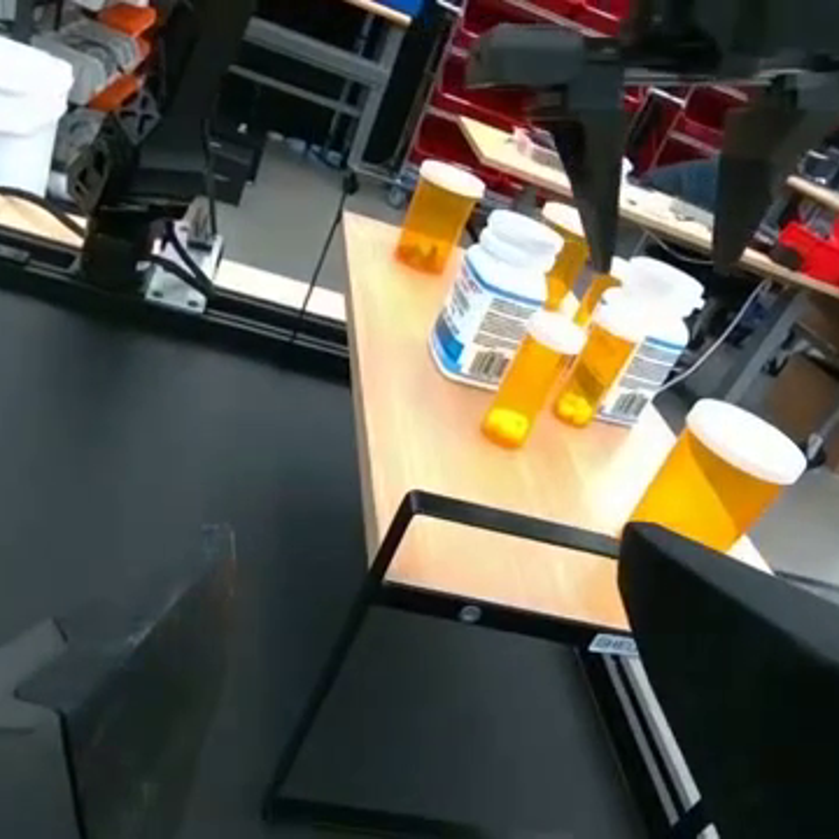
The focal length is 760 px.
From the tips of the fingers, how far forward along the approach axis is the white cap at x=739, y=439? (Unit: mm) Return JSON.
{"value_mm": 174}
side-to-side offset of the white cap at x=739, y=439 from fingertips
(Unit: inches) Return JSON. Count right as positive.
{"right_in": 5}
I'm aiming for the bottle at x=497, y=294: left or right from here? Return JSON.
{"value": "right"}
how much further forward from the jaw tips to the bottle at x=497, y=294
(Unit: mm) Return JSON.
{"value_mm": 272}
